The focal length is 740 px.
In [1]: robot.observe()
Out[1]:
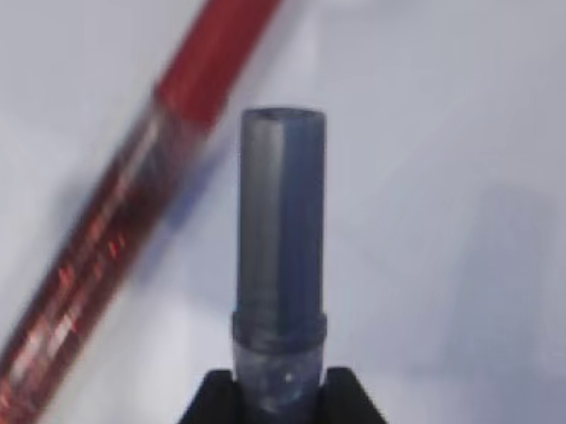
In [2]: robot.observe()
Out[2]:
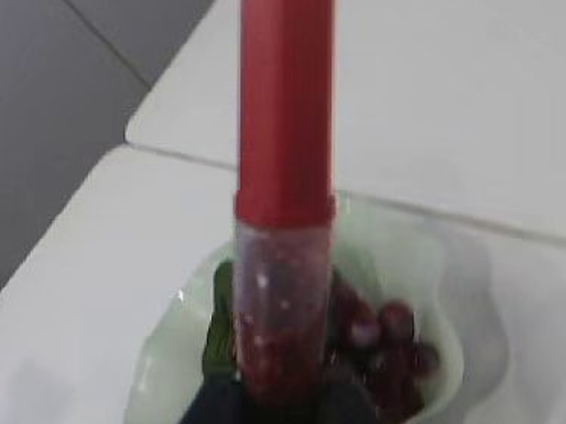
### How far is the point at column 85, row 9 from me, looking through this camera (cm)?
113.9 cm

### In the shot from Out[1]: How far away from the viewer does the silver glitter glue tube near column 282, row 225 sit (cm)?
9.7 cm

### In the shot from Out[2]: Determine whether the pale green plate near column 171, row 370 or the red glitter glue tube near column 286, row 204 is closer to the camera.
the red glitter glue tube

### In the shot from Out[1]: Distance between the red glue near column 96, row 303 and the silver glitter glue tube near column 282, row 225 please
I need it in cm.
8.2 cm

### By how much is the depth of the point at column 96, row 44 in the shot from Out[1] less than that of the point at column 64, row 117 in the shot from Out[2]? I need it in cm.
98.3 cm

